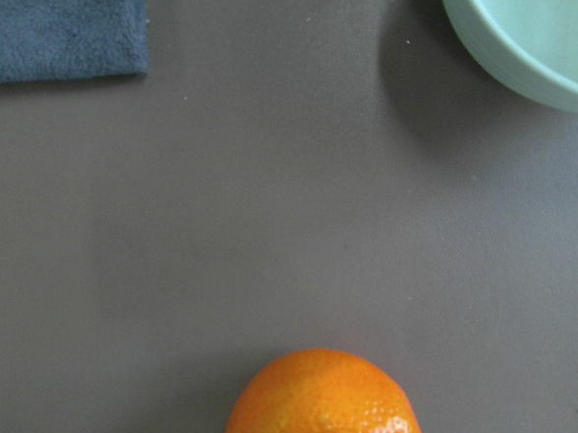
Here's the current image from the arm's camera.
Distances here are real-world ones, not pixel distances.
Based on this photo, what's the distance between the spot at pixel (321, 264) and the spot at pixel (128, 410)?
104 millimeters
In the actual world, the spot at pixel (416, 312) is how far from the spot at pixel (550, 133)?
102 millimeters
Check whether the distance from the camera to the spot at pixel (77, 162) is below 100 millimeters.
nope
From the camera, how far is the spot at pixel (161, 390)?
197 millimeters
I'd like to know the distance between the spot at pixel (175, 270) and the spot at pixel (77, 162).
64 millimeters
